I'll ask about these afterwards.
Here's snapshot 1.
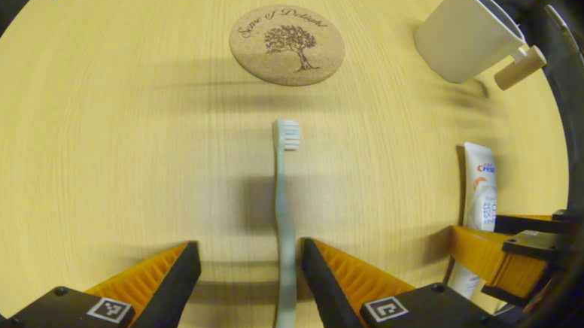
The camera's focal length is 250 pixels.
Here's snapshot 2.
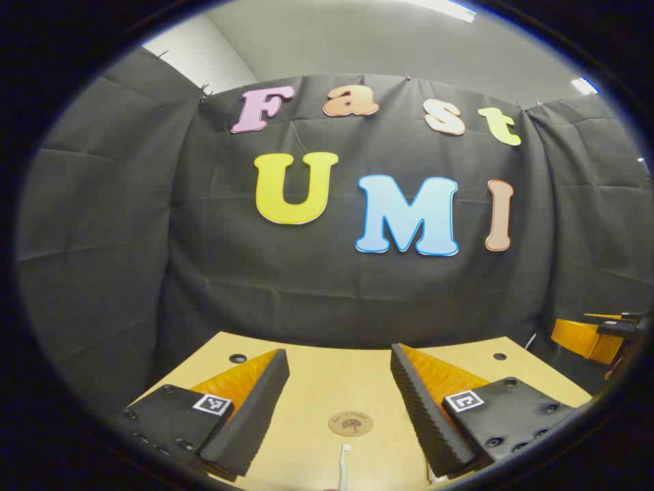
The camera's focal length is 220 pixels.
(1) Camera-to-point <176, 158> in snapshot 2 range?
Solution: 99.8 cm.
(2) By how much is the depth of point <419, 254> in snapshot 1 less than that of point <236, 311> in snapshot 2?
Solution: 78.7 cm.
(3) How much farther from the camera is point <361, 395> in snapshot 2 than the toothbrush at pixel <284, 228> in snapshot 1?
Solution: 34.7 cm.
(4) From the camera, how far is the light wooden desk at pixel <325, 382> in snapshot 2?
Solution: 56.8 cm.
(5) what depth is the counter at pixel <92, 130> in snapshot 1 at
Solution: 14.3 cm.
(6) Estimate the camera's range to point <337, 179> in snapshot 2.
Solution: 94.6 cm.
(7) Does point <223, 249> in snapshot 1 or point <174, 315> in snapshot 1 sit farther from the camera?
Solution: Point <223, 249> in snapshot 1.
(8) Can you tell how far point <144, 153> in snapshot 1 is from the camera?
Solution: 14.9 cm.
